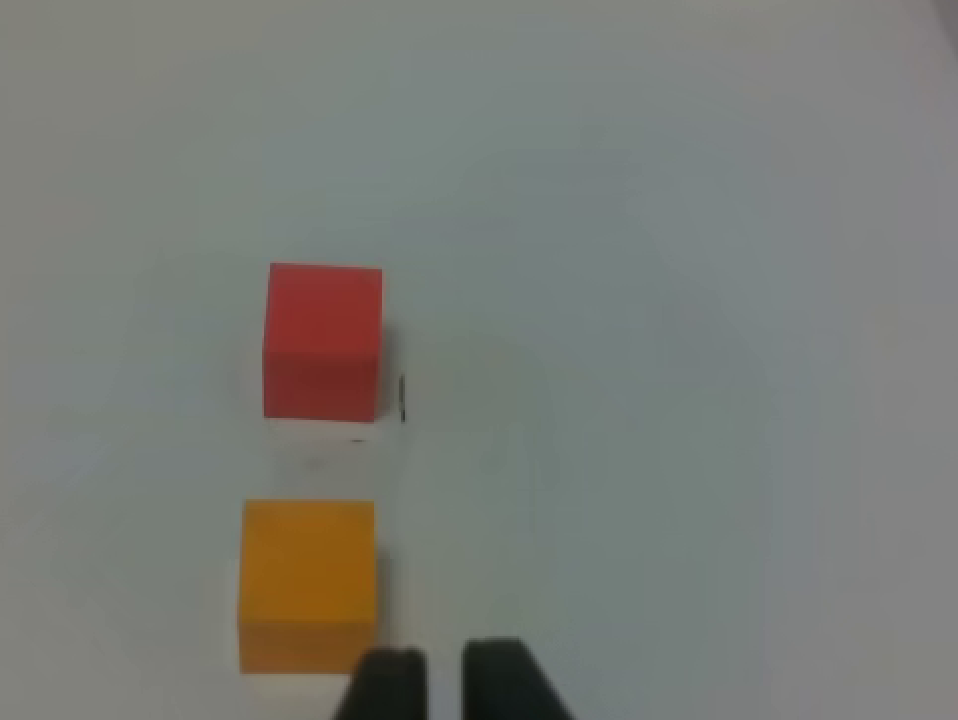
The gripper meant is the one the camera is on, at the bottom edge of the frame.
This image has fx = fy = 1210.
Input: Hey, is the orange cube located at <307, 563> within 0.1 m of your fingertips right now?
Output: No
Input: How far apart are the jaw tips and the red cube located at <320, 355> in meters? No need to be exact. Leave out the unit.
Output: 0.29
